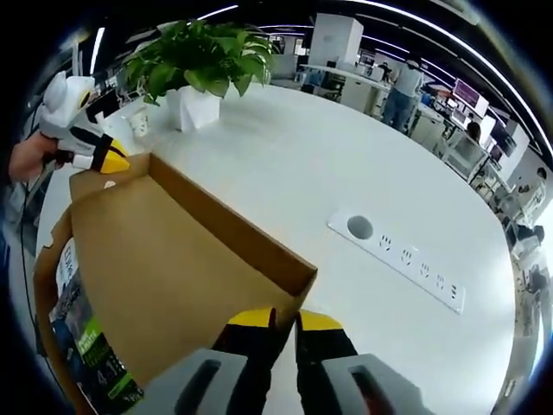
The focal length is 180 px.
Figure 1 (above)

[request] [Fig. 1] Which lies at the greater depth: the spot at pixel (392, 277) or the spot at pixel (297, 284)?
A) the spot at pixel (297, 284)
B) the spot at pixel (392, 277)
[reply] B
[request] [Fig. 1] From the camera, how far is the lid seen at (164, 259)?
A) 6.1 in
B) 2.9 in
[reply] A
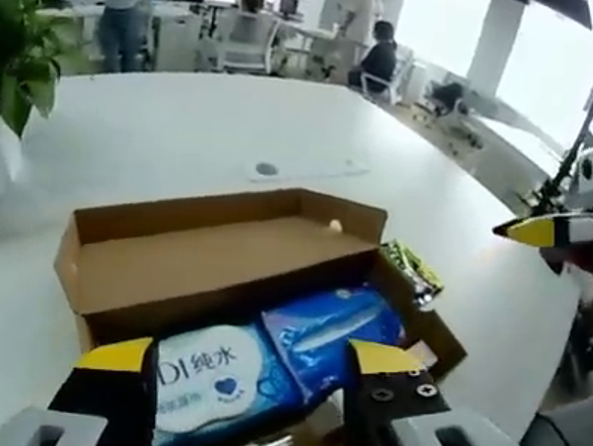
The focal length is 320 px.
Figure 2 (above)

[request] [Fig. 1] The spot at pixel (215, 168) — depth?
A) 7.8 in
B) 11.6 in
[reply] B
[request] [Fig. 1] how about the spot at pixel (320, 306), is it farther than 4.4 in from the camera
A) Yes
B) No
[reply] A
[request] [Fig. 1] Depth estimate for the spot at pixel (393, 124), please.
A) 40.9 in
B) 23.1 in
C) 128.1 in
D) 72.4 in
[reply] D
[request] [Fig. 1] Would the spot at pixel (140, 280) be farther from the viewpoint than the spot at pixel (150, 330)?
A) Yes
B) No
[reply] A
